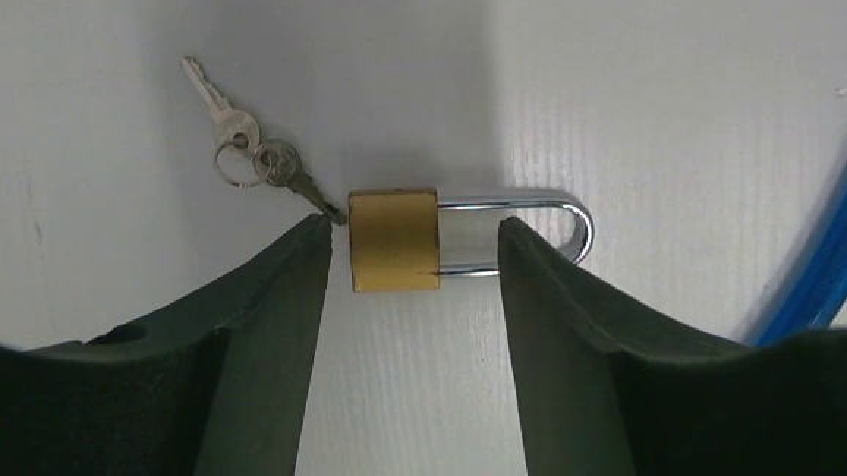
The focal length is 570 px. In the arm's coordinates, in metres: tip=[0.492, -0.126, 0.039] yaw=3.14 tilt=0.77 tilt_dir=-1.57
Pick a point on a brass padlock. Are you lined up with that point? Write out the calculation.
Brass padlock: pixel (393, 239)
Spot straight below the gripper: (413, 214)
Gap right in the picture ≈ -0.006 m
Gap up in the picture ≈ -0.008 m
Picture right, in the arm's axes = (cos(yaw), sin(yaw)) = (cos(3.14), sin(3.14)) = (-1.000, 0.002)
Picture up, in the arm's axes = (-sin(yaw), cos(yaw)) = (-0.002, -1.000)
Move = gap right × picture right + gap up × picture up = -0.006 × (-1.000, 0.002) + (-0.008) × (-0.002, -1.000) = (0.006, 0.008) m
Target = tip + move = (0.492, -0.126) + (0.006, 0.008) = (0.498, -0.118) m
Length of the move = √(0.006² + 0.008²) = 0.010 m
Lined up (within 0.02 m)? 0.010 < 0.02, so yes
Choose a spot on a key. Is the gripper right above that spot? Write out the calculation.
Key: pixel (305, 189)
Spot straight below the gripper: (413, 214)
Gap right in the picture ≈ -0.033 m
Gap up in the picture ≈ 0.005 m
Picture right, in the arm's axes = (cos(yaw), sin(yaw)) = (cos(3.14), sin(3.14)) = (-1.000, 0.002)
Picture up, in the arm's axes = (-sin(yaw), cos(yaw)) = (-0.002, -1.000)
Move = gap right × picture right + gap up × picture up = -0.033 × (-1.000, 0.002) + 0.005 × (-0.002, -1.000) = (0.033, -0.005) m
Target = tip + move = (0.492, -0.126) + (0.033, -0.005) = (0.525, -0.131) m
Length of the move = √(0.033² + (-0.005)²) = 0.033 m
Lined up (within 0.02 m)? 0.033 ≥ 0.02, so no
